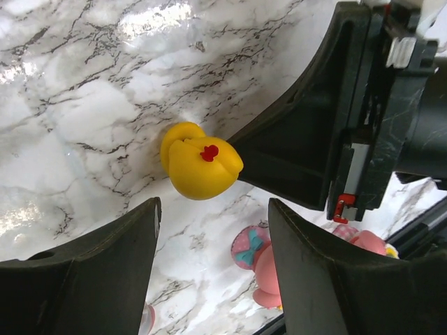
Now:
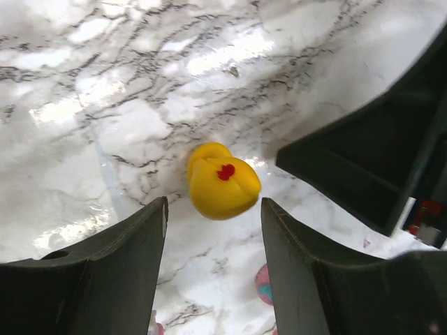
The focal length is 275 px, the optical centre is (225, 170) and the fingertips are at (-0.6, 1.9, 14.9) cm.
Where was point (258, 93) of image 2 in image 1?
[224, 68]
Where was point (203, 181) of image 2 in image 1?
[186, 163]
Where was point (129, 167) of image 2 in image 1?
[97, 154]
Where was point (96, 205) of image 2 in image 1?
[64, 198]
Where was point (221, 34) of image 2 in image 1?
[185, 5]
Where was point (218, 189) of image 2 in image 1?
[203, 171]
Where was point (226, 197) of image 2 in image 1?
[210, 178]
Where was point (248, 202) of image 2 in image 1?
[231, 181]
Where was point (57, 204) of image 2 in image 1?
[18, 202]
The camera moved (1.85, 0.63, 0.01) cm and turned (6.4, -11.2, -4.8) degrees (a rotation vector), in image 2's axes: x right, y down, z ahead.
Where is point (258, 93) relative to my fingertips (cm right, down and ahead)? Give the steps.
Same point in image 1: (224, 68)
Lens distortion: small
Corrected for the turn = (224, 68) rotated by (-6.4, 11.2, 4.8) degrees = (285, 102)
Disparity in x = 285 - 258 = 27 px
Pixels from centre = 285 - 225 = 60 px
Depth = (focal length × move right - pixels from centre × move ahead) / disparity = (275 × 1.85 - 60 × 0.01) / 27 = (508.75 - 0.6) / 27 = 508.15 / 27 = 18.8 cm
Right of the camera = (x - centre x) × depth / focal length = (258 - 225) × 18.8 / 275 = 2.3 cm
Down from the camera = (y - centre y) × depth / focal length = (93 - 170) × 18.8 / 275 = -5.3 cm
From the fingertips = (right, down, depth) - fingertips = (2.3, -5.3, 18.8) - (-0.6, 1.9, 14.9) = (2.9, -7.2, 3.9) cm
Between the fingers? no
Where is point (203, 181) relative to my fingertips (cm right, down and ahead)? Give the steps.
Same point in image 1: (186, 163)
Lens distortion: small
Corrected for the turn = (186, 163) rotated by (-6.4, 11.2, 4.8) degrees = (239, 193)
Disparity in x = 239 - 203 = 36 px
Pixels from centre = 239 - 225 = 14 px
Depth = (focal length × move right - pixels from centre × move ahead) / disparity = (275 × 1.85 - 14 × 0.01) / 36 = (508.75 - 0.14) / 36 = 508.61 / 36 = 14.1 cm
Right of the camera = (x - centre x) × depth / focal length = (203 - 225) × 14.1 / 275 = -1.1 cm
Down from the camera = (y - centre y) × depth / focal length = (181 - 170) × 14.1 / 275 = 0.6 cm
From the fingertips = (right, down, depth) - fingertips = (-1.1, 0.6, 14.1) - (-0.6, 1.9, 14.9) = (-0.5, -1.3, -0.8) cm
Between the fingers? maybe
